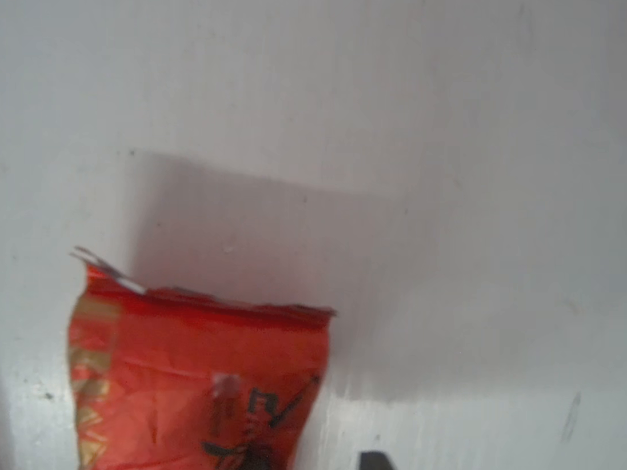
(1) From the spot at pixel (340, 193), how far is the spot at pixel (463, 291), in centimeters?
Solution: Straight line: 4.4 cm.
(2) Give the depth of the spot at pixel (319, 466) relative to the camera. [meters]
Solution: About 0.120 m.
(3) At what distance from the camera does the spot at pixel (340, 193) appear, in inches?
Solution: Estimated at 4.0 in.
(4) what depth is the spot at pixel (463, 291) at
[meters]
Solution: 0.113 m, roughly.
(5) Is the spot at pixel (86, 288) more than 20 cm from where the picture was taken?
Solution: Nope.
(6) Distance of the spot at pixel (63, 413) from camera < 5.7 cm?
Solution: Nope.
